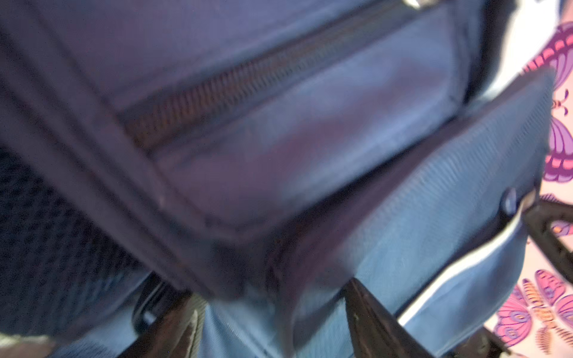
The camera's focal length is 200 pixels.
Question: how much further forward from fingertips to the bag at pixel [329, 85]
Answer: 1.1 centimeters

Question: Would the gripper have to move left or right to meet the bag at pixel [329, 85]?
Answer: right

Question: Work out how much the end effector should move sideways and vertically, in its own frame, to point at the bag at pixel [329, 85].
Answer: right by 1.9 centimeters, up by 8.3 centimeters

